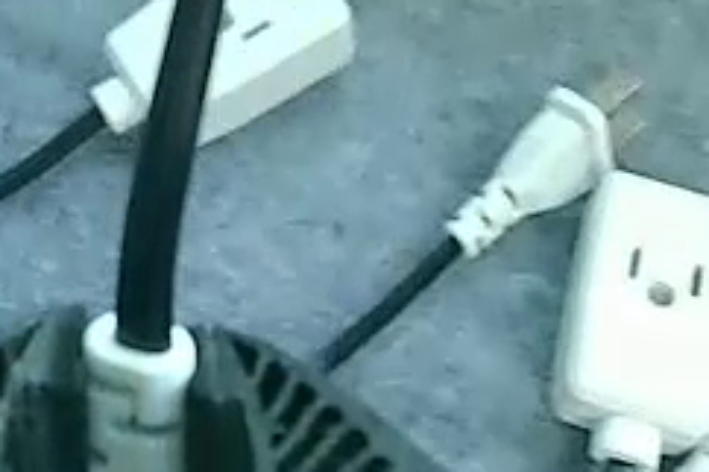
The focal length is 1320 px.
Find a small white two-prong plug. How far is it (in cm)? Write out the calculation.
Position in the image: (566, 145)
Opposite edges: (513, 138), (585, 194)
Size in the image = √((585 − 513)² + (194 − 138)²) = 91 px
True size ≈ 1.9 cm
Distance = focal length × true size ÷ size in the image = 1320 × 1.9 ÷ 91 = 27.6 cm
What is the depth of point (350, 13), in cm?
30.7
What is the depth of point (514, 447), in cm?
25.6
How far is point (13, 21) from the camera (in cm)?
30.5
